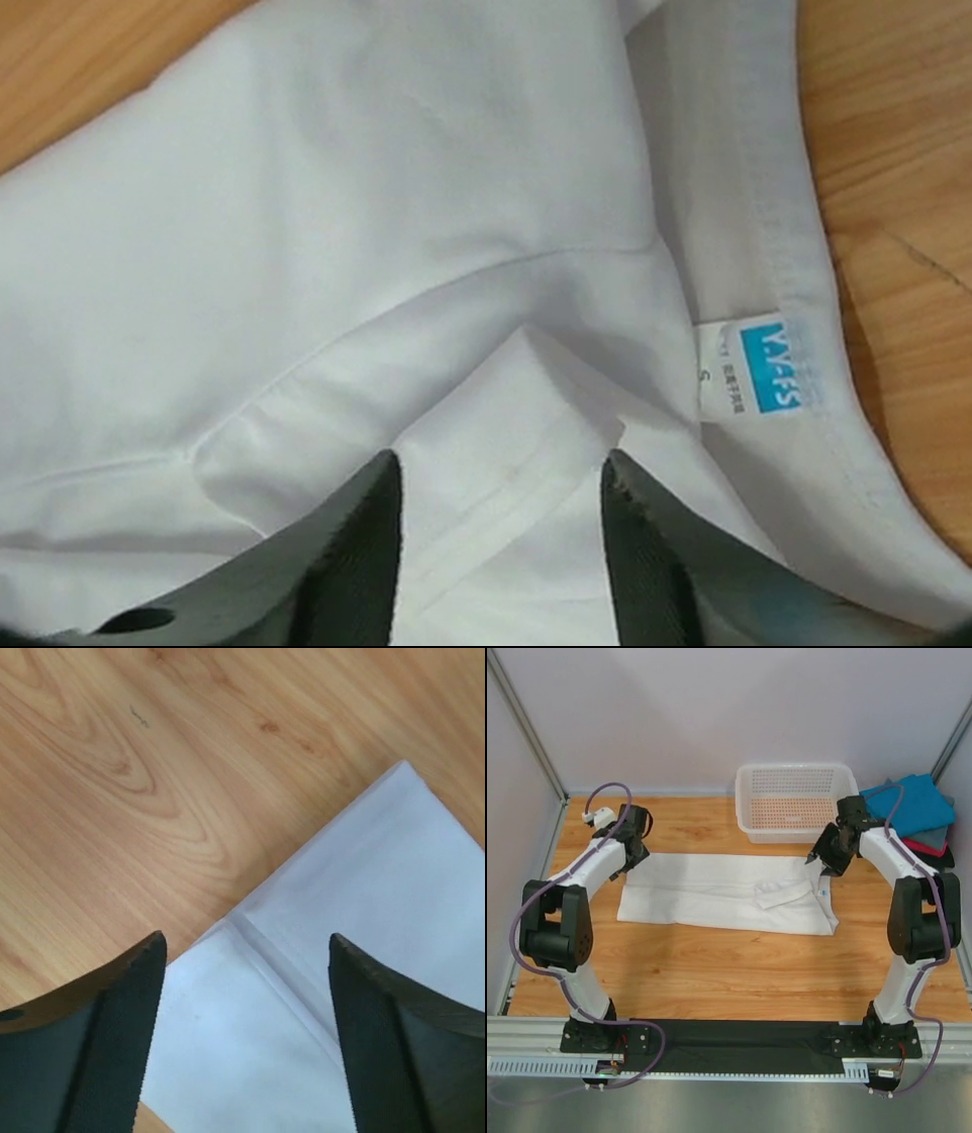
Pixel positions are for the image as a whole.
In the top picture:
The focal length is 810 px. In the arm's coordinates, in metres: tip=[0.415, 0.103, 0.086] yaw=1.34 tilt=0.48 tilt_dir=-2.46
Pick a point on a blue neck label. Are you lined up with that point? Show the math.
Blue neck label: at (769, 374)
Spot straight below the gripper: (600, 314)
Error right in the image ≈ 0.042 m
Error up in the image ≈ -0.009 m
Image right, in the arm's axes = (cos(yaw), sin(yaw)) = (cos(1.34), sin(1.34)) = (0.229, 0.973)
Image up, in the arm's axes = (-sin(yaw), cos(yaw)) = (-0.973, 0.229)
Move = error right · image right + error up · image up = 0.042 · (0.229, 0.973) + (-0.009) · (-0.973, 0.229) = (0.018, 0.039) m
Target = tip + move = (0.415, 0.103) + (0.018, 0.039) = (0.433, 0.142) m
Length of the move = √(0.018² + 0.039²) = 0.043 m
Lined up (within 0.02 m)? 0.043 ≥ 0.02, so no
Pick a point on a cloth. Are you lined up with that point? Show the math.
Cloth: at (373, 240)
Spot straight below the gripper: (600, 314)
Error right in the image ≈ -0.061 m
Error up in the image ≈ 0.010 m
Image right, in the arm's axes = (cos(yaw), sin(yaw)) = (cos(1.34), sin(1.34)) = (0.229, 0.973)
Image up, in the arm's axes = (-sin(yaw), cos(yaw)) = (-0.973, 0.229)
Move = error right · image right + error up · image up = -0.061 · (0.229, 0.973) + 0.010 · (-0.973, 0.229) = (-0.024, -0.057) m
Target = tip + move = (0.415, 0.103) + (-0.024, -0.057) = (0.391, 0.046) m
Length of the move = √((-0.024)² + (-0.057)²) = 0.062 m
Lined up (within 0.02 m)? 0.062 ≥ 0.02, so no
